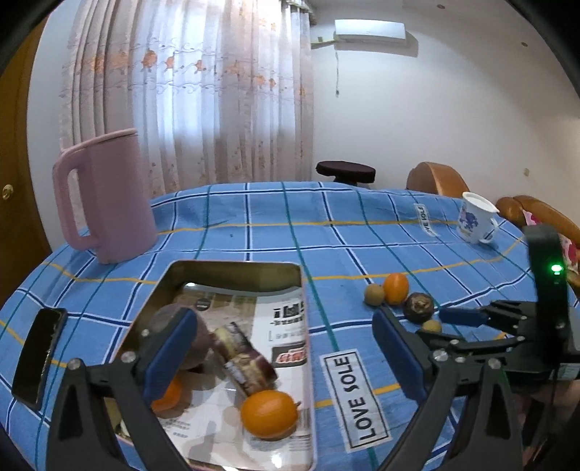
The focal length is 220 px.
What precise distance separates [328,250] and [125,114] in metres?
0.984

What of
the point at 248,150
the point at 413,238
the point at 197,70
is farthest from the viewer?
the point at 248,150

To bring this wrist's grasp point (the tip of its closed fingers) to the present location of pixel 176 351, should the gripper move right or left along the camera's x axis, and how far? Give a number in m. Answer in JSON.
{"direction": "left", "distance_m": 0.048}

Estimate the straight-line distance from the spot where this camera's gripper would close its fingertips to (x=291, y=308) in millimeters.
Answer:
105

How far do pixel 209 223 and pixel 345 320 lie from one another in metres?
0.305

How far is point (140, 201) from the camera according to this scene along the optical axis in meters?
0.313

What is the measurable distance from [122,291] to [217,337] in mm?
184

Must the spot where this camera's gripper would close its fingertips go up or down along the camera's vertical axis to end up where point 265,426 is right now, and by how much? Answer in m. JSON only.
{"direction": "down", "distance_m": 0.079}

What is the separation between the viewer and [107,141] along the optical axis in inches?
8.77

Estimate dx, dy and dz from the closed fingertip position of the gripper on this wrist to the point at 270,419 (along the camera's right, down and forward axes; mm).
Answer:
(-8, 74, -21)

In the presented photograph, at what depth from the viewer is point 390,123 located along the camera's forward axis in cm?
197.9

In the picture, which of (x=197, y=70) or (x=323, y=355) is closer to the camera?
(x=323, y=355)

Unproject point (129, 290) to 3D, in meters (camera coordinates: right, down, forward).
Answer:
(-0.209, 0.057, 0.244)

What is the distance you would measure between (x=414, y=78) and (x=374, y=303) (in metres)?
2.700

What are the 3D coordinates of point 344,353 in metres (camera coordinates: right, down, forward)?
(0.056, 0.098, 0.185)

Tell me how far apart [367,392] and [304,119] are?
2484mm

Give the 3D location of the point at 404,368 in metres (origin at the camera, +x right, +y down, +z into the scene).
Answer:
(0.050, 0.050, 0.072)

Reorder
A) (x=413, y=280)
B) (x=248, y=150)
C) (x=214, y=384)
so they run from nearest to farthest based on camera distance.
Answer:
(x=214, y=384) → (x=413, y=280) → (x=248, y=150)

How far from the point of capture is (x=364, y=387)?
15.2 centimetres

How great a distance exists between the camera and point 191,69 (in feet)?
2.753

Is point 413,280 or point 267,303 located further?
point 413,280

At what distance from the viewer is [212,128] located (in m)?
1.157

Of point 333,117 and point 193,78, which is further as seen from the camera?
point 333,117

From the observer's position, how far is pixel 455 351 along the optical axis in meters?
0.119

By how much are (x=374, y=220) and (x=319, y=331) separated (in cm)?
29.9

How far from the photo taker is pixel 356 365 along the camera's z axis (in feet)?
0.566

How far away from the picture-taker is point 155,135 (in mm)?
811
